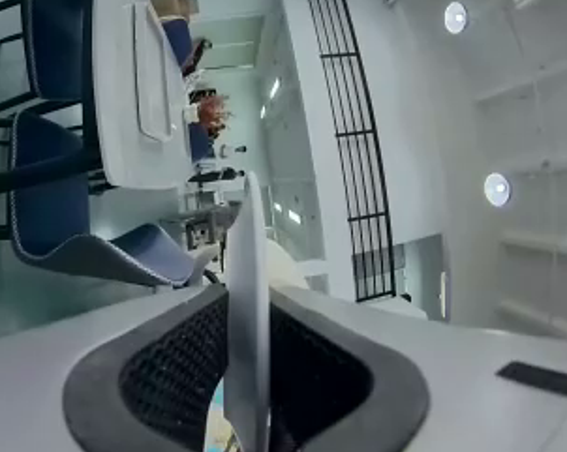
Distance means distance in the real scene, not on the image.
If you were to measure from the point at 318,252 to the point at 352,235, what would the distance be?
641 mm

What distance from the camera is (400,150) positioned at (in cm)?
483.0

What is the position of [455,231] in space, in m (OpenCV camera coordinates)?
(3.119, 0.227, 5.035)

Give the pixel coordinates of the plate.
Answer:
[246,280]

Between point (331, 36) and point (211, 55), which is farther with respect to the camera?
point (211, 55)

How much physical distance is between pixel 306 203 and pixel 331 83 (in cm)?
216.2

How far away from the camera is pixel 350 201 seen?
4870 mm

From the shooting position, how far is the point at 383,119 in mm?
4689

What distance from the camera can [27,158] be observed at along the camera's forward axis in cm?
52.7

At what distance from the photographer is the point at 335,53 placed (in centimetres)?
436.8

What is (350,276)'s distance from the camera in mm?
4989

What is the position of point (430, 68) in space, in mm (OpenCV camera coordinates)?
(2932, -2794, 4640)

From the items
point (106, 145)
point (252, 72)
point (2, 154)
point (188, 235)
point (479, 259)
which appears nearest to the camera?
point (106, 145)

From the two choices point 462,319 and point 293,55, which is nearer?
point 293,55

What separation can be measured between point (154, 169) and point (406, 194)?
195.27 inches

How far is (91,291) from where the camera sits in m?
1.581

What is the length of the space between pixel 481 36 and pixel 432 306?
4.979m

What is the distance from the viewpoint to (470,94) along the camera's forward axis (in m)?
4.359
